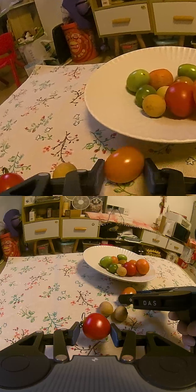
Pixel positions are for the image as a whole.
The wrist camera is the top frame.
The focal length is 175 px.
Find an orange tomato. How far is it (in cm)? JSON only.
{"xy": [124, 167], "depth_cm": 13.5}
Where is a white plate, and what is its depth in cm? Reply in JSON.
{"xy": [102, 113], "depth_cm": 17.7}
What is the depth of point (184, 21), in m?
0.842
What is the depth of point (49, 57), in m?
1.369
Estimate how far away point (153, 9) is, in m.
0.853
